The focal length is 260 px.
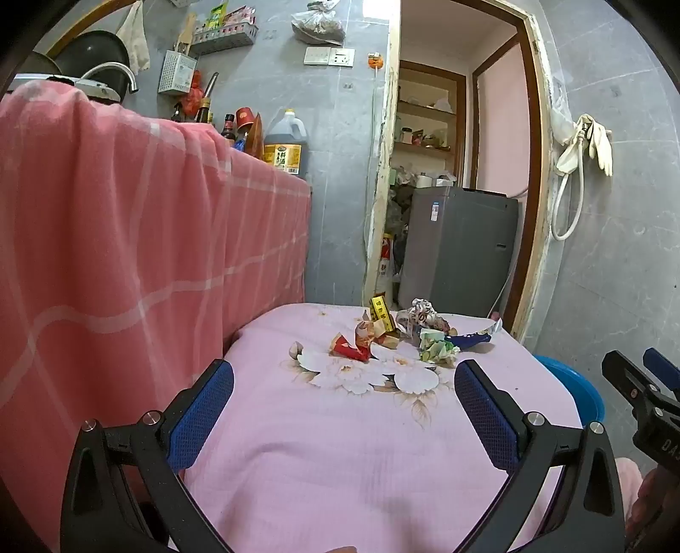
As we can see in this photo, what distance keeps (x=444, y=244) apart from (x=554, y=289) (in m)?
0.593

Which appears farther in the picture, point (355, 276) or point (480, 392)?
point (355, 276)

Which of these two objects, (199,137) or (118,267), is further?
(199,137)

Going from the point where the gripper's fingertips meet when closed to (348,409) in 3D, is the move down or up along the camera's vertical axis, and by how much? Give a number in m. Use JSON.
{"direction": "down", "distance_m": 0.081}

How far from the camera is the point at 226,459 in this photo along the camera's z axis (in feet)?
0.502

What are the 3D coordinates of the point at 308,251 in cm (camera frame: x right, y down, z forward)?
(-10.9, -11.7, 85.7)

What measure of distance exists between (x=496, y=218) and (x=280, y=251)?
119.2cm

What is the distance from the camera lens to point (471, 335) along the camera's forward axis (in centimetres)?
36.2

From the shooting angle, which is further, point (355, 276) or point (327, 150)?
point (355, 276)

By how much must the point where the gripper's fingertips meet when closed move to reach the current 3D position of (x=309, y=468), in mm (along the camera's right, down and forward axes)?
(-24, 101, 30)

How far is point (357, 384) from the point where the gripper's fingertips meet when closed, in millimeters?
153

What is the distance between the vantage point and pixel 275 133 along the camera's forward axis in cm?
67.2

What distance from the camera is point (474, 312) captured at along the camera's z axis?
1.327m

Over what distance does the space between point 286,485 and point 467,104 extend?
99.11 inches

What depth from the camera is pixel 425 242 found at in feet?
4.496

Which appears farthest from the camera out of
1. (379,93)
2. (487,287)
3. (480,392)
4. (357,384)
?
(487,287)

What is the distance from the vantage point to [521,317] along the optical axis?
37.55 inches

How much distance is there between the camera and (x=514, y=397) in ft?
0.779

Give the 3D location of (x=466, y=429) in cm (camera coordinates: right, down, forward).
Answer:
(11.9, 13.6, 20.0)

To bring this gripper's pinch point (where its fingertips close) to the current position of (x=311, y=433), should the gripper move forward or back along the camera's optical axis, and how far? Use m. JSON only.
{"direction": "forward", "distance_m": 0.064}

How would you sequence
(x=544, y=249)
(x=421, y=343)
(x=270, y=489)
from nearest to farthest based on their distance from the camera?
(x=270, y=489) < (x=421, y=343) < (x=544, y=249)

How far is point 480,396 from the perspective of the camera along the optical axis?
0.266 feet

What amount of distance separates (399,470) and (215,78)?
1.159 meters

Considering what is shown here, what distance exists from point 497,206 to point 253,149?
1.196 metres

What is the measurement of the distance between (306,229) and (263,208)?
15.34 inches

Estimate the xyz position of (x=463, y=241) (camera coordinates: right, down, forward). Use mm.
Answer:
(615, -228, 1204)

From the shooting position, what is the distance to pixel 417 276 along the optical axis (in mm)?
1473
